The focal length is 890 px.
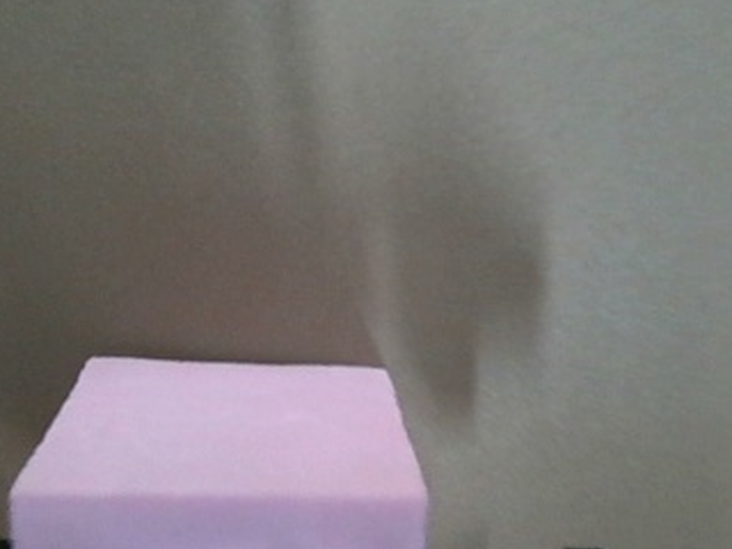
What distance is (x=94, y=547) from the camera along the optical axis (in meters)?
0.131

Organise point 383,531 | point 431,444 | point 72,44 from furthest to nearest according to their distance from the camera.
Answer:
point 431,444 > point 72,44 > point 383,531

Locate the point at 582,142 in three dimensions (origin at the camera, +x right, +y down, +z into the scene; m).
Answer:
(0.043, -0.027, 0.179)

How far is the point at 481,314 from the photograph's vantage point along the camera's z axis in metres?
0.186

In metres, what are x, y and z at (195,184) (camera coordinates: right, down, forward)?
(-0.034, -0.018, 0.178)

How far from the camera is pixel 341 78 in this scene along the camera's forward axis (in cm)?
17.4

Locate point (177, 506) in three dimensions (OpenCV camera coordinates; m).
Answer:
(-0.028, 0.034, 0.131)

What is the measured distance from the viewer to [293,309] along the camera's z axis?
185mm

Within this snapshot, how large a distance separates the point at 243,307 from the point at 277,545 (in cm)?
6.3

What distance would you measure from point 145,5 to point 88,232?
0.046m

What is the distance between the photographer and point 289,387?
0.566 ft

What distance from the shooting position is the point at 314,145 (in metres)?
0.177

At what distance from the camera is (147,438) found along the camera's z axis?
0.485 feet

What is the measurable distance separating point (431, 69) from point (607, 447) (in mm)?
90

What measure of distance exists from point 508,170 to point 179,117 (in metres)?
0.067

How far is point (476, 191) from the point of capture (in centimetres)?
18.0

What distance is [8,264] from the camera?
18.0 centimetres

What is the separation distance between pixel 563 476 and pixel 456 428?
0.087ft

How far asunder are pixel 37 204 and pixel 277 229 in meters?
0.049

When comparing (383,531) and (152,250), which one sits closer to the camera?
(383,531)

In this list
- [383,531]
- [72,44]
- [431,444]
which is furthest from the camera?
[431,444]

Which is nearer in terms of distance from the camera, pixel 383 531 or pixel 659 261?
pixel 383 531

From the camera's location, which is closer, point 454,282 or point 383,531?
point 383,531
